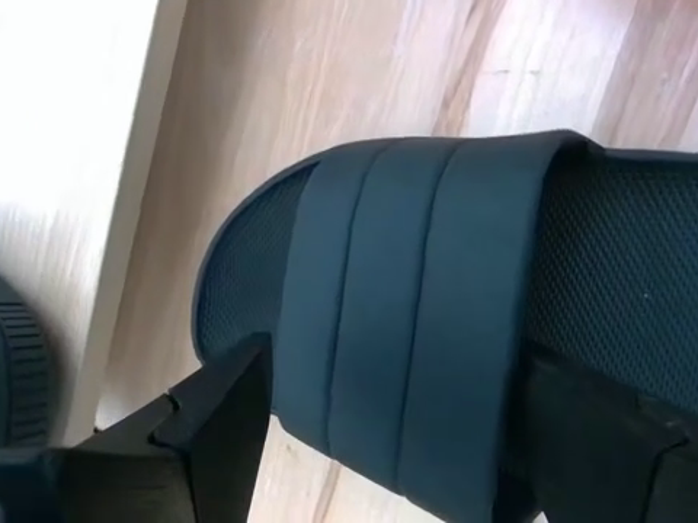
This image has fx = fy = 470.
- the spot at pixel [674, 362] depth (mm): 112
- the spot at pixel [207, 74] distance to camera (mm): 203
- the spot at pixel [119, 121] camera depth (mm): 164
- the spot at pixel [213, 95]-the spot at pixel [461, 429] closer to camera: spot at pixel [461, 429]
